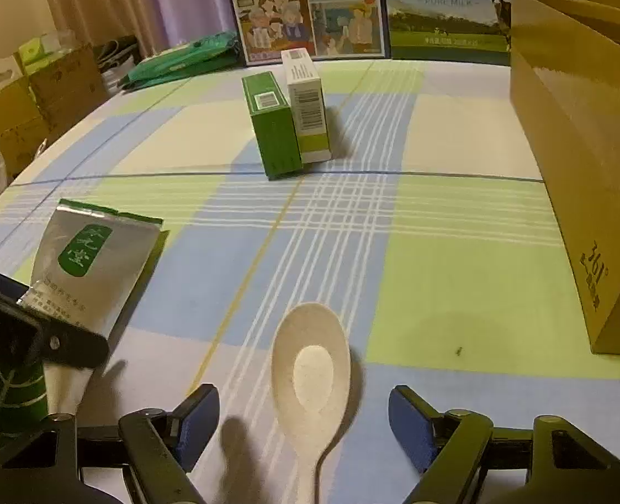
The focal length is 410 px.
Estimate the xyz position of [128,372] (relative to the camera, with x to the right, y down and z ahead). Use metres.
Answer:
(-0.094, 0.061, 0.193)

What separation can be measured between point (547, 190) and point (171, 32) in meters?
1.633

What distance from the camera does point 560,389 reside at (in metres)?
0.153

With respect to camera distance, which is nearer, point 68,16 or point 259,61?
point 259,61

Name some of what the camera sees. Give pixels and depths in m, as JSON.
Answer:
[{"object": "white box", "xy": [307, 105], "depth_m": 0.297}, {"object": "pouch", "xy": [95, 265], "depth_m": 0.216}, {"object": "pale spoon", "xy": [310, 364], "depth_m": 0.168}, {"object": "green packet", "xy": [183, 63], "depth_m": 0.600}, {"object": "green box", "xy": [271, 132], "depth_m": 0.300}]

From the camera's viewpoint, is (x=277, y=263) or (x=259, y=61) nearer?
(x=277, y=263)

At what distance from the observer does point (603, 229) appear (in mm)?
159

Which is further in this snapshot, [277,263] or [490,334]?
[277,263]

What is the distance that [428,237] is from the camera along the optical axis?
0.801 feet

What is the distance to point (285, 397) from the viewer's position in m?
0.165

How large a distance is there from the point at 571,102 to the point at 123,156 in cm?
42.0

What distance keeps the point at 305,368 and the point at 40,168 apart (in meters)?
0.489

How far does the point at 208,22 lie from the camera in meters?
1.418

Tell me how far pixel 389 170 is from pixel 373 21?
33.2 centimetres

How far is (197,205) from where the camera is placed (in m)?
0.312

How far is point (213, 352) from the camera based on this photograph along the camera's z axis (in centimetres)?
19.8

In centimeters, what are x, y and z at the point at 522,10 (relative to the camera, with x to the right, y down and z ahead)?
(18.5, -21.8, 28.4)

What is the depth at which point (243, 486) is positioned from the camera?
0.142m
